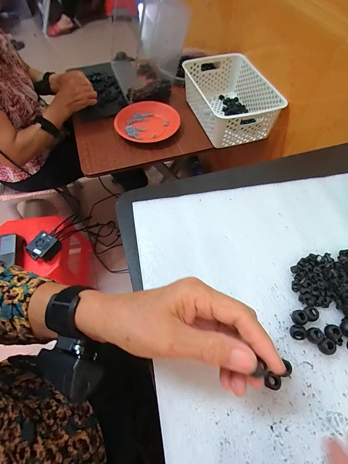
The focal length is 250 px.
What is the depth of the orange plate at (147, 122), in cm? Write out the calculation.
Edge pixels: (113, 122), (180, 122)
True size ≈ 20.8 cm
Size in pixels = 180 − 113 = 67 px
Distance from the camera = focal length × true size / size in pixels = 250 × 20.8 / 67 = 77.6 cm
